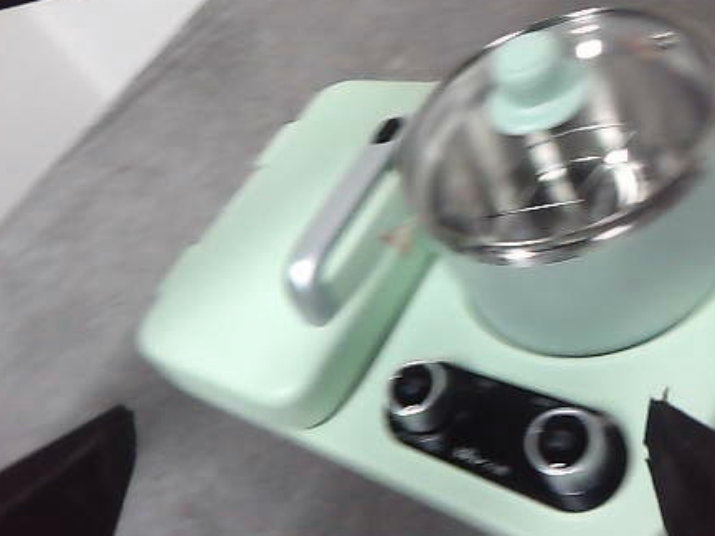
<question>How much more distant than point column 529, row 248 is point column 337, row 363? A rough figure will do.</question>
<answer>Point column 337, row 363 sits 10 cm further back.</answer>
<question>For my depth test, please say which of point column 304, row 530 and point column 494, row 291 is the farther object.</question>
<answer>Looks like point column 304, row 530.</answer>
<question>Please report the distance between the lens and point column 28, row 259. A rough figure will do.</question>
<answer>Maybe 81 cm.</answer>
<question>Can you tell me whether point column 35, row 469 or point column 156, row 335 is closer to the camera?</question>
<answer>I'd say point column 35, row 469.</answer>
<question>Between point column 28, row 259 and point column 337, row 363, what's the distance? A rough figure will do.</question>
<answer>Somewhere around 53 cm.</answer>
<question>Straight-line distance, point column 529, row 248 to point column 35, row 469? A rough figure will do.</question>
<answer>~25 cm</answer>
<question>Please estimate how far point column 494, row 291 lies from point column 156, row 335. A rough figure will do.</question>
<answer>About 24 cm.</answer>
